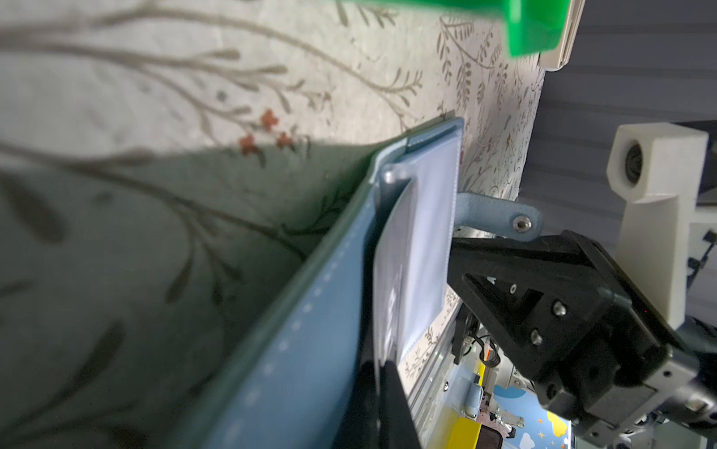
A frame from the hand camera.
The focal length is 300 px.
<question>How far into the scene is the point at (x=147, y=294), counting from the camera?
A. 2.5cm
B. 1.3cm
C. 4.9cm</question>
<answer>C</answer>
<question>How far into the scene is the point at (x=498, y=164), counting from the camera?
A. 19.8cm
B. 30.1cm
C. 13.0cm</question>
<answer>B</answer>
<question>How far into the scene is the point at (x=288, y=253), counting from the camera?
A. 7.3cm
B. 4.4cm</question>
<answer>A</answer>
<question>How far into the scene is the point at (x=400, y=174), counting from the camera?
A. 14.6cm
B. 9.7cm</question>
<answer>B</answer>
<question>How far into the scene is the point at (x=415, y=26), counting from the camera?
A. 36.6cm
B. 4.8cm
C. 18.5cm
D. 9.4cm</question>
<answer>D</answer>
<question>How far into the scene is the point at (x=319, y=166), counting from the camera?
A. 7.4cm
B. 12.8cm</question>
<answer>A</answer>
